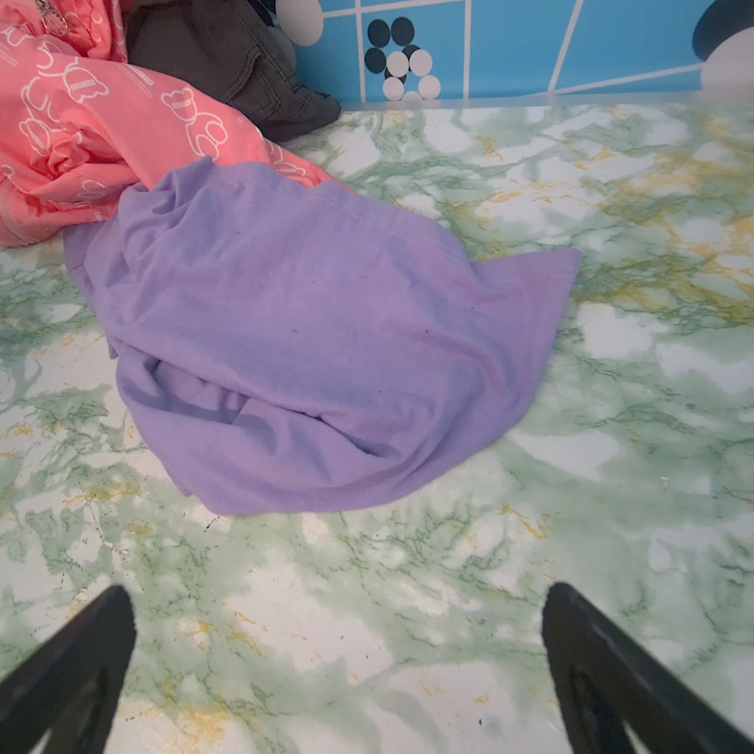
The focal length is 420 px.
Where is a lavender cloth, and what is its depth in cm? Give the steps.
Location: (328, 359)
Endpoints: (248, 512), (338, 186)
Apparent span = sqrt((338 - 248)**2 + (512 - 186)**2) = 338 px
Actual span ~ 26.7 cm
Distance = focal length * actual span / apparent span = 420 * 26.7 / 338 = 33.2 cm
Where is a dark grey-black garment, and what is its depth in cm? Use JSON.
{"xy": [207, 43], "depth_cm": 42.5}
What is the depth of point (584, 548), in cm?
24.1
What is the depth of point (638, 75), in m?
0.389
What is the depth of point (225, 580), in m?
0.284
